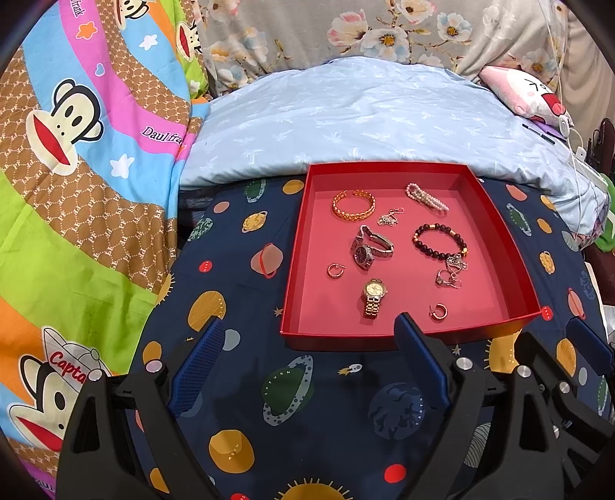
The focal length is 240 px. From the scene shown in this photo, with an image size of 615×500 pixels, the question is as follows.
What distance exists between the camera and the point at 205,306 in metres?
0.254

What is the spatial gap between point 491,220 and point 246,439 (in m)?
0.357

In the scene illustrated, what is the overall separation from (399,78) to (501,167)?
2.068ft

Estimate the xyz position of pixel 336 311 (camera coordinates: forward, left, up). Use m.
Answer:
(0.229, -0.028, -0.061)

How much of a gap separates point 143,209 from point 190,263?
0.541ft

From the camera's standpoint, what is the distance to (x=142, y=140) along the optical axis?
39.9 centimetres

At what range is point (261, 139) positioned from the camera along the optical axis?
1.405 feet

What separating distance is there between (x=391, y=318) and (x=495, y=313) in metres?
0.123

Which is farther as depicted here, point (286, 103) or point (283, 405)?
point (286, 103)

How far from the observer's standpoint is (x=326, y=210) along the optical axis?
1.058ft

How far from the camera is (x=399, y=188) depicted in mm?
329

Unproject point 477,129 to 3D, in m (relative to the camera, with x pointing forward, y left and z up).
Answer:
(0.397, -0.399, 0.284)

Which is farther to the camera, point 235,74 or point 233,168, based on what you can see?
point 235,74

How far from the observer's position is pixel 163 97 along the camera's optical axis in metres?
0.456

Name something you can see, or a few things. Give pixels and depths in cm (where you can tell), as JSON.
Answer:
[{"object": "pale blue quilt", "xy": [358, 119], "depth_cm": 43.6}, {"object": "monkey-print blanket", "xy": [73, 162]}, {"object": "navy planet-print sheet", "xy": [246, 389], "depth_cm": 18.9}]

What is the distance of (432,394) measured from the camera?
0.064 m

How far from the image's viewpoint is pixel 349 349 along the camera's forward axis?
7.50 inches
